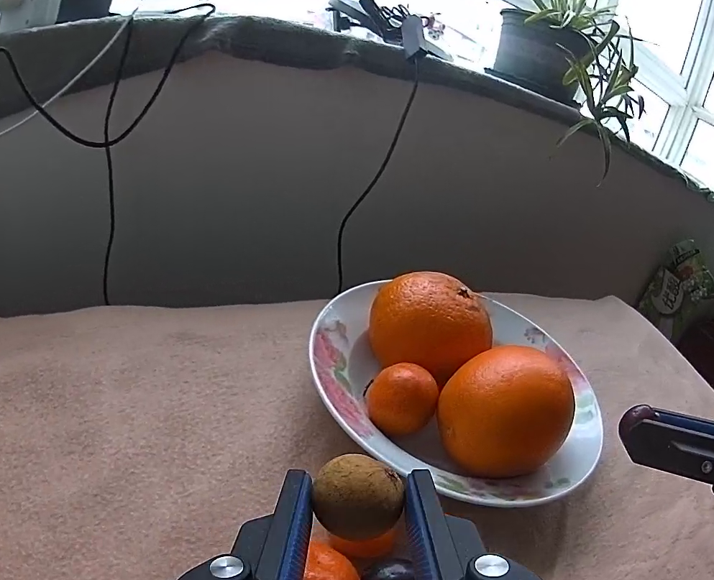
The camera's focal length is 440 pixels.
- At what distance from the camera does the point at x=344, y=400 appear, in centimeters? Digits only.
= 20.6
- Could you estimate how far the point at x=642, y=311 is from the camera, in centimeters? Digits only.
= 77.9
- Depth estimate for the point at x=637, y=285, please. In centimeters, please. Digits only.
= 75.1
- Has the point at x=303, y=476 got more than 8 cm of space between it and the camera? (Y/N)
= Y
